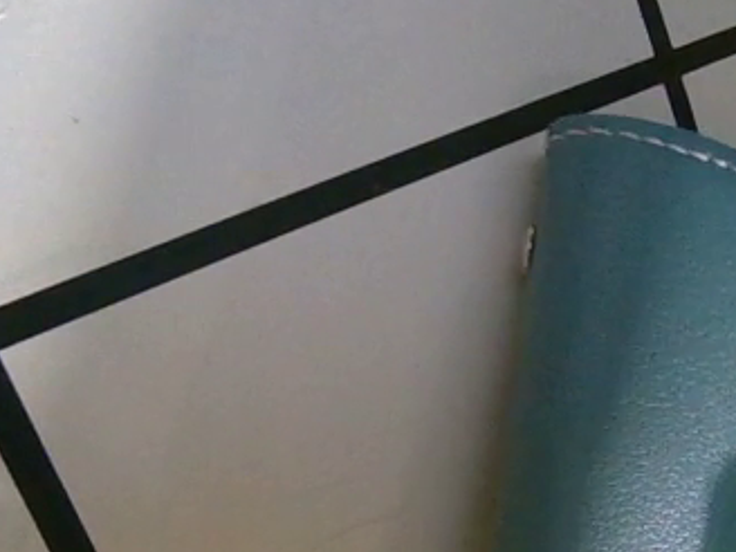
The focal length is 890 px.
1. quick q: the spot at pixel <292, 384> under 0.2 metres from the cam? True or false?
true
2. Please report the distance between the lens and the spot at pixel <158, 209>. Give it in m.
0.096 metres
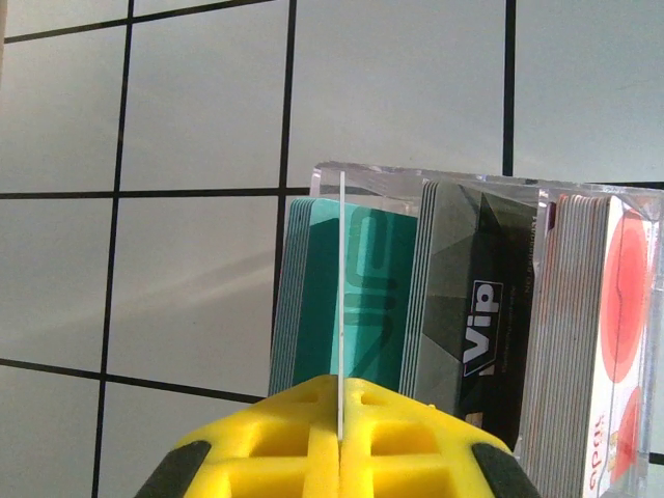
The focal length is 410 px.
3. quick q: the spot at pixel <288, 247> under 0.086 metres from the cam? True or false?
false
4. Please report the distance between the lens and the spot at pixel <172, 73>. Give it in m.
0.220 metres
